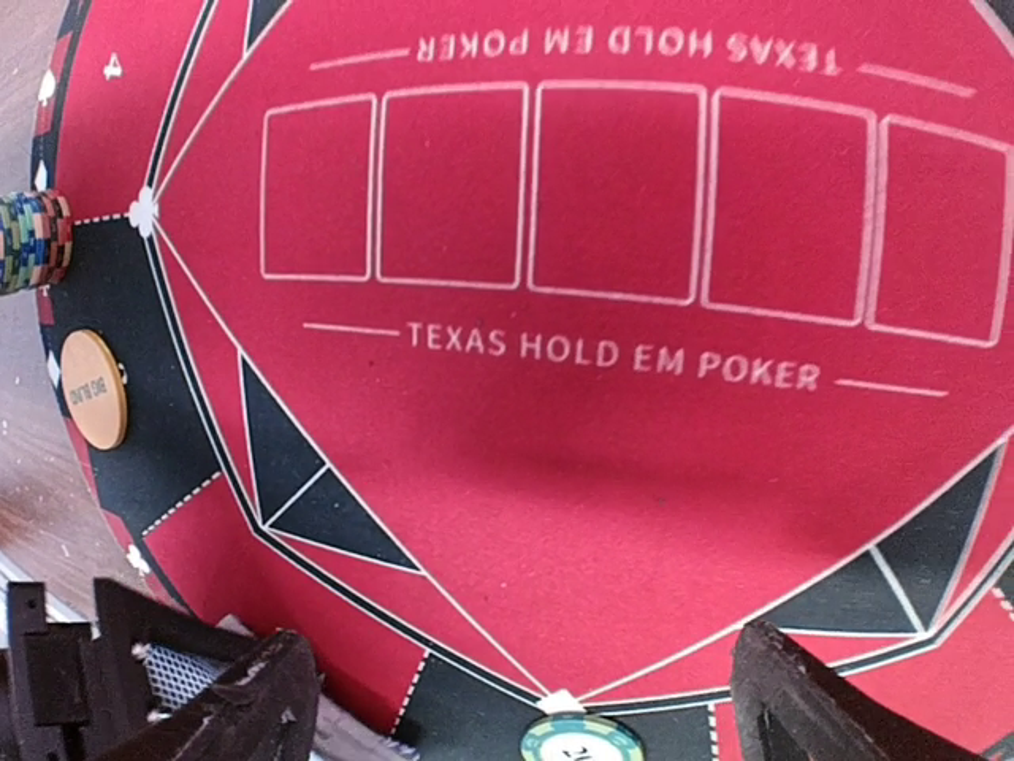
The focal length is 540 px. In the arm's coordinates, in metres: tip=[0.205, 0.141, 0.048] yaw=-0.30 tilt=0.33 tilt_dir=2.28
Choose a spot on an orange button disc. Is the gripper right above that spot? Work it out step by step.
Orange button disc: pixel (95, 389)
Where the gripper would land: (565, 559)
Offset right in the image ≈ -0.179 m
Offset up in the image ≈ 0.036 m
Image right, in the arm's axes = (cos(yaw), sin(yaw)) = (cos(-0.30), sin(-0.30)) = (0.955, -0.296)
Image up, in the arm's axes = (-sin(yaw), cos(yaw)) = (0.296, 0.955)
Move = offset right × image right + offset up × image up = -0.179 × (0.955, -0.296) + 0.036 × (0.296, 0.955) = (-0.160, 0.087) m
New position = tip + move = (0.205, 0.141) + (-0.160, 0.087) = (0.045, 0.228) m
Length of the move = √((-0.160)² + 0.087²) = 0.182 m
Lined up (within 0.02 m)? 0.182 ≥ 0.02, so no
